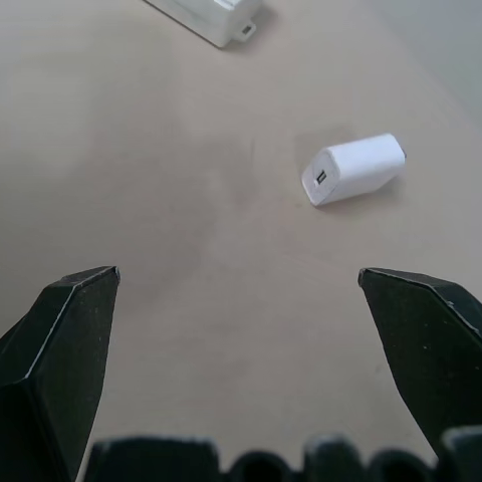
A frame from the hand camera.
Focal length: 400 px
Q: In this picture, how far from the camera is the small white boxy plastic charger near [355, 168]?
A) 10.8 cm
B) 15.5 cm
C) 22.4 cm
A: C
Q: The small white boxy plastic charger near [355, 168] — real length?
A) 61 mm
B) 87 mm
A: A
